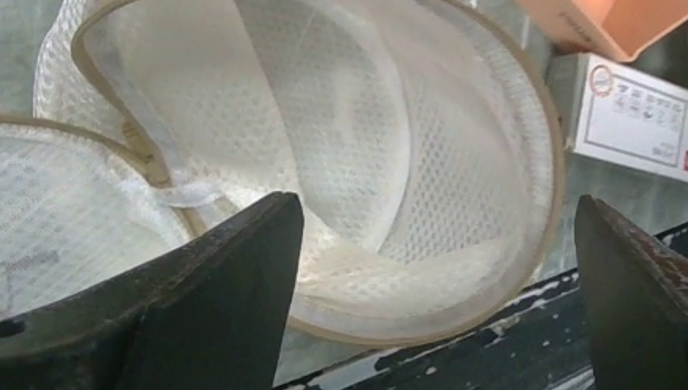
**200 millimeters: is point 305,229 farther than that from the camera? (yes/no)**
Yes

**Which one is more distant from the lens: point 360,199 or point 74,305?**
Point 360,199

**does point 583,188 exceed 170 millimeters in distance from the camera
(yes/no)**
Yes

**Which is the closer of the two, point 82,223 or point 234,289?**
Point 234,289

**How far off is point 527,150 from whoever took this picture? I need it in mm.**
216 millimeters

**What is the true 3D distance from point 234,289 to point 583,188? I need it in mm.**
324 millimeters

